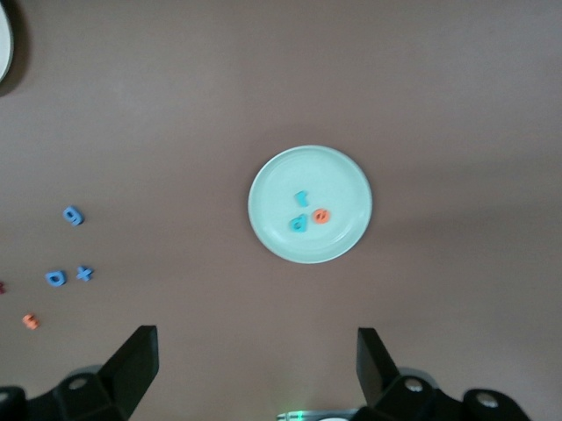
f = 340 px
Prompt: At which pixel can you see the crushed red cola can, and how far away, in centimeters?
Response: The camera can't see the crushed red cola can from here.

Prompt: Check: the spot at [249, 132] nearer than 30 cm to camera? (Y/N)
Response: N

